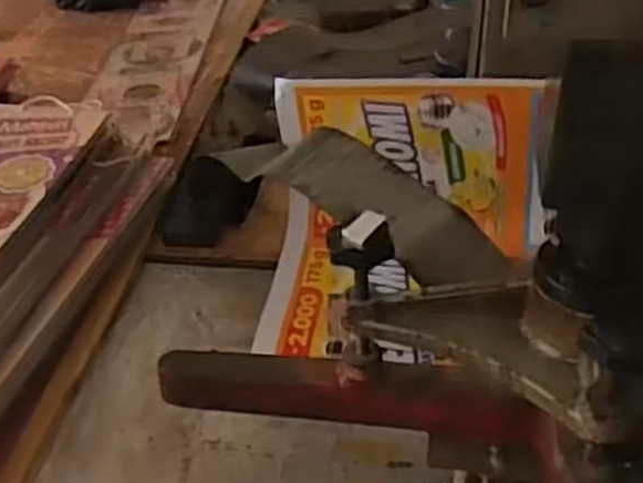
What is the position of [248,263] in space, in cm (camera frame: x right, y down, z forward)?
(-6.8, 2.0, 74.3)

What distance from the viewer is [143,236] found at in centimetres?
74.7

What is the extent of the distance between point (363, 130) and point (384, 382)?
10.98 inches

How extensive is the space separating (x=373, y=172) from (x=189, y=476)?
24.0 centimetres

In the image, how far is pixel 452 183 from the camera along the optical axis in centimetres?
72.5

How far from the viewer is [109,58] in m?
1.093

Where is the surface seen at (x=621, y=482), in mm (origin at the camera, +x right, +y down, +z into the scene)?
(175, 143, 493)

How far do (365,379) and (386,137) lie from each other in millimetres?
286

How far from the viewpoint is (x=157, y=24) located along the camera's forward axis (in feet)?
3.837

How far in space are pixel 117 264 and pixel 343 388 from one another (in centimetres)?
29.5

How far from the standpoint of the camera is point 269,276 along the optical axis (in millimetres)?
725

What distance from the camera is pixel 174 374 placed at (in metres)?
0.519

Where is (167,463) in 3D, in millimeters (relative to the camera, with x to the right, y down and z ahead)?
(-107, 154, 555)

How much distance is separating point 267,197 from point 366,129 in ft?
0.474

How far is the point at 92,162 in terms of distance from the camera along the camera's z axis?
0.733 metres

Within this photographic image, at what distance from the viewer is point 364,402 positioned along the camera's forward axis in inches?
19.42

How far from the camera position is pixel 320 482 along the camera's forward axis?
1.770 ft

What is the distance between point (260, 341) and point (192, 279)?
0.113 m
